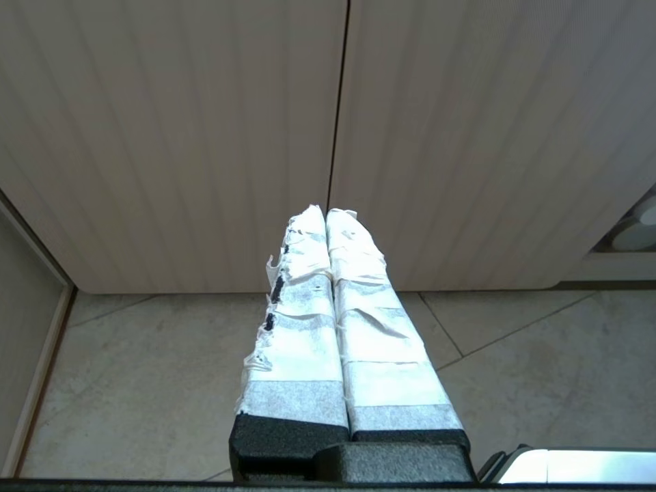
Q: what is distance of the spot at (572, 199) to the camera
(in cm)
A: 62.3cm
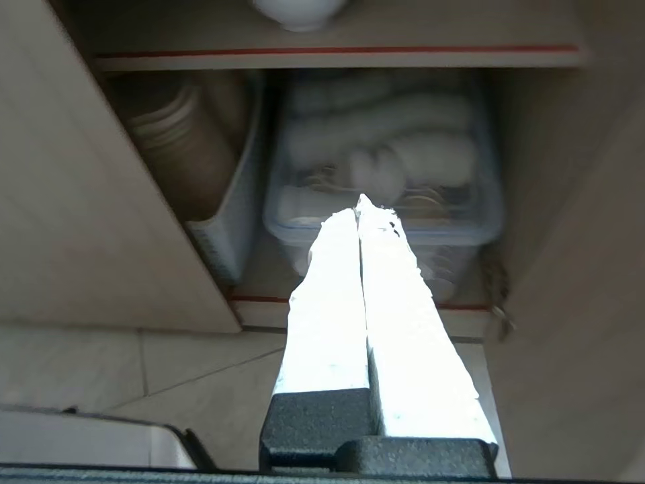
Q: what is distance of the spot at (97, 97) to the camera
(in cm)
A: 32.5cm
